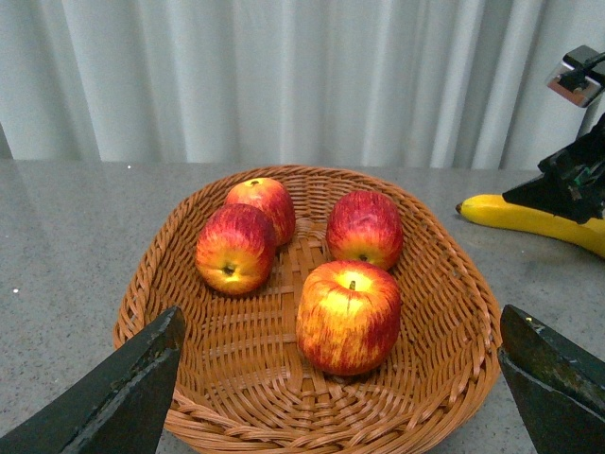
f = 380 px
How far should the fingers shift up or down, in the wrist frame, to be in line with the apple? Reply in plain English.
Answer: For the arm to point straight at the apple, its up/down shift in the gripper's own frame is 3.3 inches down.
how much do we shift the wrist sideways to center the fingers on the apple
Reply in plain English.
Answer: The sideways correction needed to align the end effector with the apple is 0.7 inches to the right.
